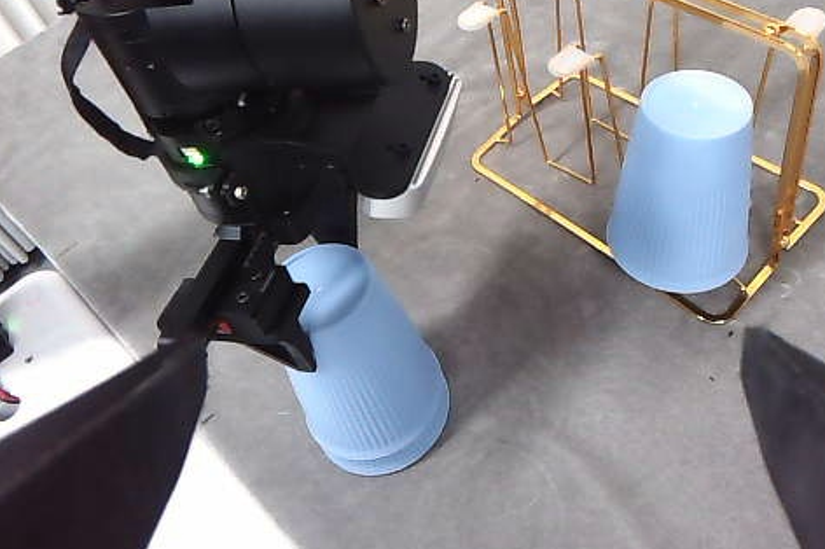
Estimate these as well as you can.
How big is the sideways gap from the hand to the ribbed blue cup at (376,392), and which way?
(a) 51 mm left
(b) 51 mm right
(a)
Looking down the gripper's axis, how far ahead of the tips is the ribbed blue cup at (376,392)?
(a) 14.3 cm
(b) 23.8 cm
(b)
